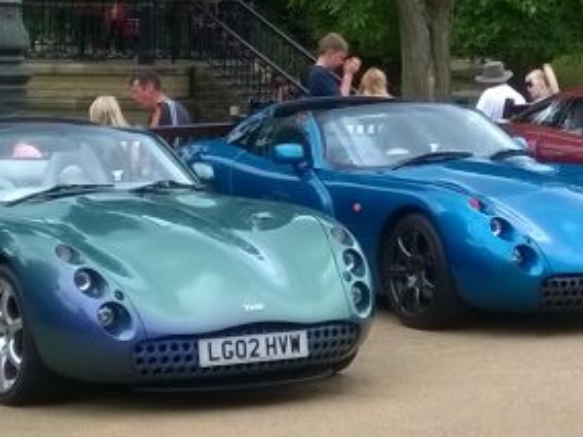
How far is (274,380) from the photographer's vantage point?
8879mm

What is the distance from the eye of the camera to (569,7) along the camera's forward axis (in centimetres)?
3866

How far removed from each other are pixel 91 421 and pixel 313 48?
36.4 metres

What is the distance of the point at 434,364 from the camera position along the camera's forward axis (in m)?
9.97

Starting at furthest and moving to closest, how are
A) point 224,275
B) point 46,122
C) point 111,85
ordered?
point 111,85 → point 46,122 → point 224,275

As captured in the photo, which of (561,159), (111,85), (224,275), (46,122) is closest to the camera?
(224,275)

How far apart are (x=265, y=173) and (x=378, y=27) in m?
28.0

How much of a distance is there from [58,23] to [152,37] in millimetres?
2130

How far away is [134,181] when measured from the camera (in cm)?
1046

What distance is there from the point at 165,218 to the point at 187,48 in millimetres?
21543

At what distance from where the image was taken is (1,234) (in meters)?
9.19

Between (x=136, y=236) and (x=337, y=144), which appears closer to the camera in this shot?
(x=136, y=236)

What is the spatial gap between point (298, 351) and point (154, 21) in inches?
850

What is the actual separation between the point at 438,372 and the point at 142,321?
6.13 feet

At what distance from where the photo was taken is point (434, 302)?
1102 centimetres

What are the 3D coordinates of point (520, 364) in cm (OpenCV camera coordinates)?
(119, 76, 989)

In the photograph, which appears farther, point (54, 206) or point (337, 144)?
point (337, 144)

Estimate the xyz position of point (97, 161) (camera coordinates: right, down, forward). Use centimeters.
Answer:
(-106, -31, 1048)

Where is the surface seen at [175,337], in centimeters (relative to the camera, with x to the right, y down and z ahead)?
(-51, 53, 853)

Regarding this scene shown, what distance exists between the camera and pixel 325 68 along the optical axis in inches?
651

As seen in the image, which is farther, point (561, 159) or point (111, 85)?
point (111, 85)

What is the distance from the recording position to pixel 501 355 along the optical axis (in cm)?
1019

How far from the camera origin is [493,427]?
818 cm
